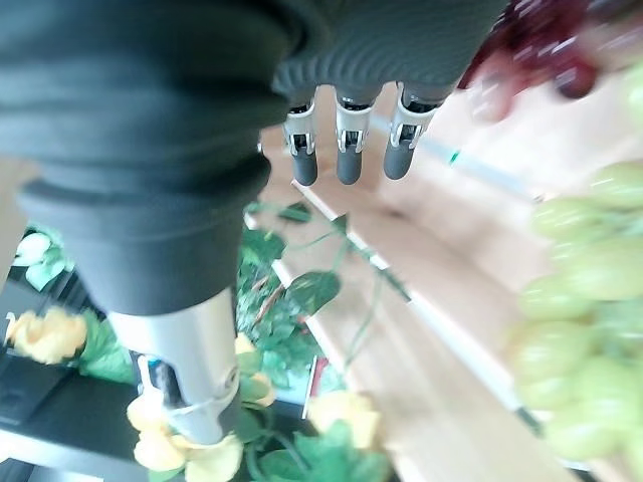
| far object the surface at column 342, row 36 vs the surface at column 511, row 352 | surface at column 511, row 352 |
| the surface at column 165, row 56 camera distance (centimeters) | 4.1 |
| farther one between the surface at column 70, row 73 and the surface at column 189, row 288 | surface at column 189, row 288 |
| camera-nearest of the surface at column 65, row 228 and the surface at column 511, row 322 | surface at column 65, row 228 |
